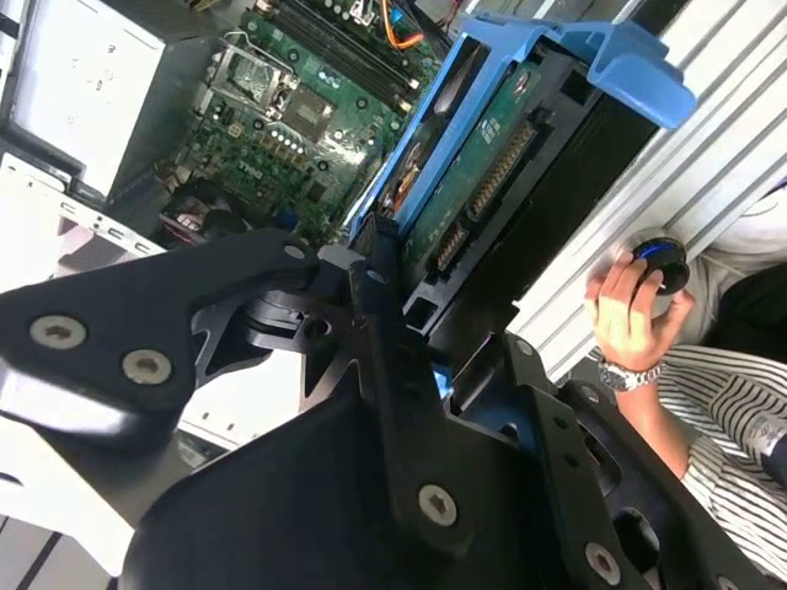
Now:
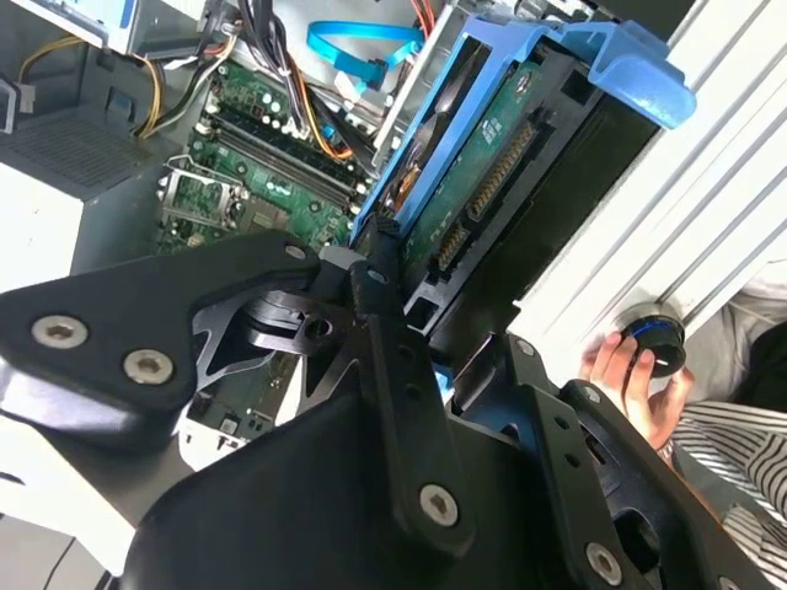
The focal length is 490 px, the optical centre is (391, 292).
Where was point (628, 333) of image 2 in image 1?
[638, 253]
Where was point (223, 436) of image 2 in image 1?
hidden
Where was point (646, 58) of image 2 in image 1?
moved
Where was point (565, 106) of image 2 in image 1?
moved
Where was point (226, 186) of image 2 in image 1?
[277, 71]
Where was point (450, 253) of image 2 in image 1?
moved
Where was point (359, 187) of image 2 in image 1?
[413, 82]
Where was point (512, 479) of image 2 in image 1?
on the gripper
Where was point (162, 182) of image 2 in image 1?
[216, 57]
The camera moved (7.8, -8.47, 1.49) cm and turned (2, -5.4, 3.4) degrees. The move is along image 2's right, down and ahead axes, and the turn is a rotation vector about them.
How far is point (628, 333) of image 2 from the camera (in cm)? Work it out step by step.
In image 1: (638, 253)
Lens distortion: small
With the camera's turn undone = (638, 253) rotated by (-2, 5.4, -3.4) degrees = (696, 252)
Parallax in y = 252 - 333 = -81 px
Pixels from centre = 252 - 292 = -40 px
Depth = (focal length * move down - pixels from centre * move ahead) / parallax = (490 * (-8.47) - (-40) * 1.49) / (-81) = (-4150.3 - (-59.6)) / (-81) = -4090.7 / (-81) = 50.5 cm
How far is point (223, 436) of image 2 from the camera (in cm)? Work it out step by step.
In image 1: hidden, so can't triangulate
Depth ~ 40.3 cm
